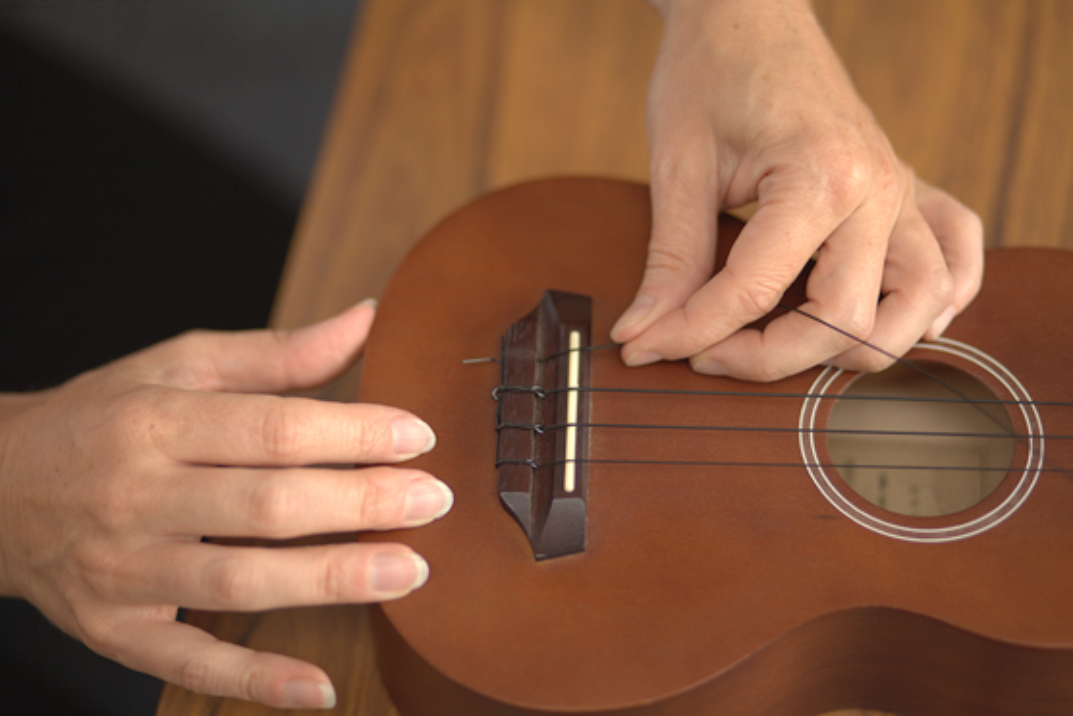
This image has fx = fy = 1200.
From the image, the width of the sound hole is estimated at 5 centimeters.
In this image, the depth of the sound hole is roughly 35 centimeters.
